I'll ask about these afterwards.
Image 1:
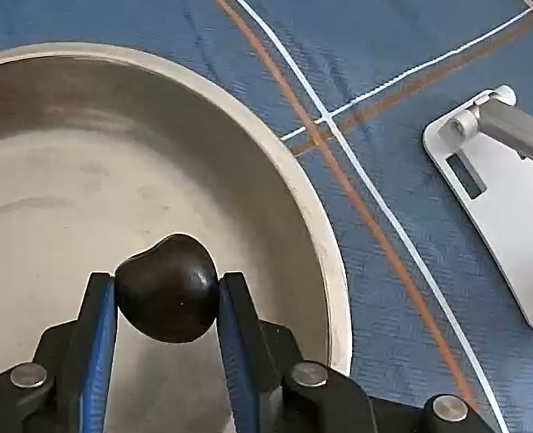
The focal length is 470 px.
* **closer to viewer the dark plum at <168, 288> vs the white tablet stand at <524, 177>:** The dark plum.
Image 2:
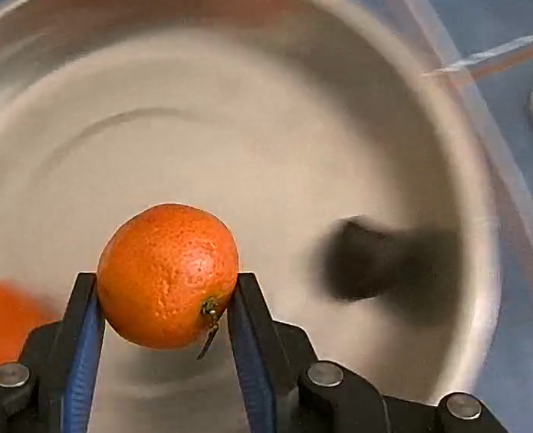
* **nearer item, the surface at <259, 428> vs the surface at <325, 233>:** The surface at <259, 428>.
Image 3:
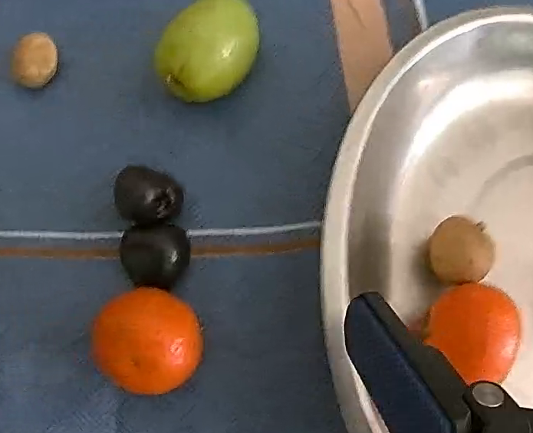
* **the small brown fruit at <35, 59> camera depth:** 0.184 metres.
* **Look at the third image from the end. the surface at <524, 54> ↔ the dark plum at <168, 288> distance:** 0.242 metres.
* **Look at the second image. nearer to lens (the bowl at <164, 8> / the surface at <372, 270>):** The surface at <372, 270>.
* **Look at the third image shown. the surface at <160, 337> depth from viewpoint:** 0.136 metres.
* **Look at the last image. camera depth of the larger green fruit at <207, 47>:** 0.170 metres.
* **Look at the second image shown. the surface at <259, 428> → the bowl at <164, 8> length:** 0.163 metres.
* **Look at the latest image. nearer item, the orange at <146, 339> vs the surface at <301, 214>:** The orange at <146, 339>.
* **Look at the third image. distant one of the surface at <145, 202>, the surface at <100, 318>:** The surface at <145, 202>.
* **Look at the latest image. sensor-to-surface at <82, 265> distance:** 0.170 metres.
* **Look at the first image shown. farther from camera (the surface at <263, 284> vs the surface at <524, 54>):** The surface at <524, 54>.
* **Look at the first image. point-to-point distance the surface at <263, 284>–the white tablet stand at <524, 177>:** 0.138 metres.
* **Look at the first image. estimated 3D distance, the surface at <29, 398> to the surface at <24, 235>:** 0.128 metres.
